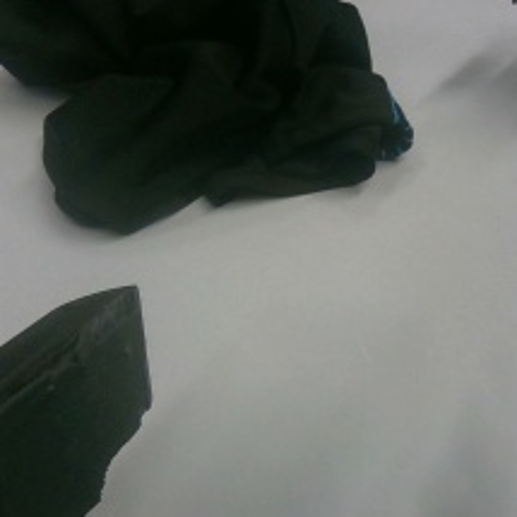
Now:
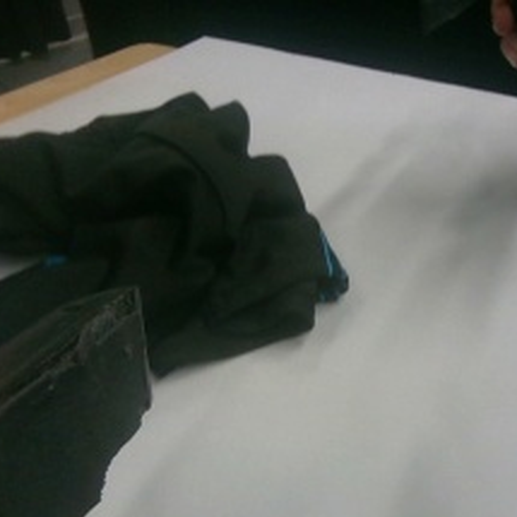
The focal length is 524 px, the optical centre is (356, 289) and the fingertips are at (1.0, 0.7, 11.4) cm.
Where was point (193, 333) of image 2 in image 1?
[253, 168]
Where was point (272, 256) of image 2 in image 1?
[338, 99]
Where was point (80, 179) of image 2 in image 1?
[148, 0]
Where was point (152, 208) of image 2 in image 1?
[221, 29]
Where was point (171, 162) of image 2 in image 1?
out of view
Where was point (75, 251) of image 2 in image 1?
[140, 68]
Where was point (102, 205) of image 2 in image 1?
[170, 23]
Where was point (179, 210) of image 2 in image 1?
[248, 34]
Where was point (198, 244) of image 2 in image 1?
[265, 66]
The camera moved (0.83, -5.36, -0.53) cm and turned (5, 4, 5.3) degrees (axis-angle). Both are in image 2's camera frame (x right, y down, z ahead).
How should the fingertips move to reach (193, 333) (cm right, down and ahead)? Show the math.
In image 1: (253, 168)
Lens distortion: small
With the camera's turn undone = (253, 168) rotated by (-5, -4, -5.3) degrees = (208, 225)
Shift in y = 225 − 333 = -108 px
Pixels from centre = 225 − 289 = -64 px
Depth = (focal length × move down − pixels from centre × move ahead) ÷ shift = (524 × (-5.36) − (-64) × (-0.53)) ÷ (-108) = (-2808.64 − 33.92) ÷ (-108) = -2842.56 ÷ (-108) = 26.3 cm
Right of the camera = (x − centre x) × depth ÷ focal length = (193 − 356) × 26.3 ÷ 524 = -8.2 cm
Down from the camera = (y − centre y) × depth ÷ focal length = (333 − 289) × 26.3 ÷ 524 = 2.2 cm
Offset = (right, down, depth) − fingertips = (-8.2, 2.2, 26.3) − (1.0, 0.7, 11.4) = (-9.2, 1.5, 14.9) cm
Is that point where the fingertips would close? no
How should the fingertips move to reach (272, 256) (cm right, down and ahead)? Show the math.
In image 1: (338, 99)
Lens distortion: small
With the camera's turn undone = (338, 99) rotated by (-5, -4, -5.3) degrees = (287, 152)
Shift in y = 152 − 256 = -104 px
Pixels from centre = 152 − 289 = -137 px
Depth = (focal length × move down − pixels from centre × move ahead) ÷ shift = (524 × (-5.36) − (-137) × (-0.53)) ÷ (-104) = (-2808.64 − 72.61) ÷ (-104) = -2881.25 ÷ (-104) = 27.7 cm
Right of the camera = (x − centre x) × depth ÷ focal length = (272 − 356) × 27.7 ÷ 524 = -4.4 cm
Down from the camera = (y − centre y) × depth ÷ focal length = (256 − 289) × 27.7 ÷ 524 = -1.7 cm
Offset = (right, down, depth) − fingertips = (-4.4, -1.7, 27.7) − (1.0, 0.7, 11.4) = (-5.4, -2.4, 16.3) cm
Is that point where the fingertips would close? no
